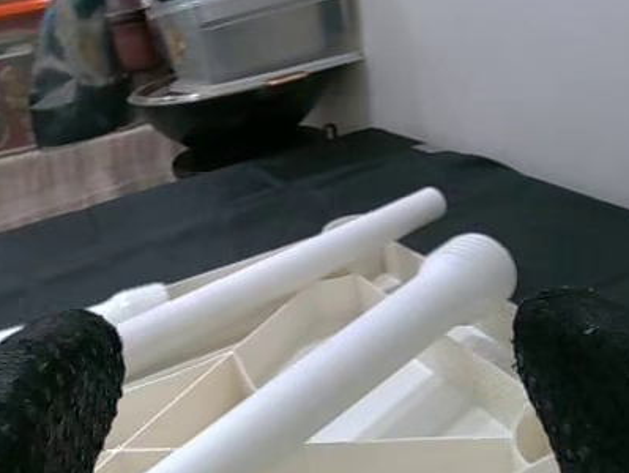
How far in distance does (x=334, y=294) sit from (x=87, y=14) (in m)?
0.932

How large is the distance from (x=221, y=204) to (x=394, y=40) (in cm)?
32.6

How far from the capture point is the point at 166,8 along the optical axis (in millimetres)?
926

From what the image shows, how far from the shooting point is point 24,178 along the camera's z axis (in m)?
1.118

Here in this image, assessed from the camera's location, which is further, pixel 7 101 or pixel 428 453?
pixel 7 101

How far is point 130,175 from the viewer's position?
1192 millimetres

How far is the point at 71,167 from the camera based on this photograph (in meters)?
1.146

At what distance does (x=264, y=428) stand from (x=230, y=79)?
0.698 m

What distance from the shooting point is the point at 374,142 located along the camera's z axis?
83.4 cm

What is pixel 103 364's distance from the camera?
0.303ft

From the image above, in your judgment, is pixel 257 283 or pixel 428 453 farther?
pixel 257 283

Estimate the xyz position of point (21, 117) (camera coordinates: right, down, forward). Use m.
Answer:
(-0.520, -0.210, 1.112)

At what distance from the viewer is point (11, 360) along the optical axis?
7.6cm

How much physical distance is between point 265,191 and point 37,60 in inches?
24.15

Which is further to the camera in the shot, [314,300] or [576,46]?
[576,46]

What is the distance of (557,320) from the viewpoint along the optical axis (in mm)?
91

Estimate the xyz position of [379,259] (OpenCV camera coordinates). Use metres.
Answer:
(0.047, 0.018, 0.475)

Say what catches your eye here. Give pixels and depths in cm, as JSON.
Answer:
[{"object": "grey bin", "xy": [248, 30], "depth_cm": 88.0}]
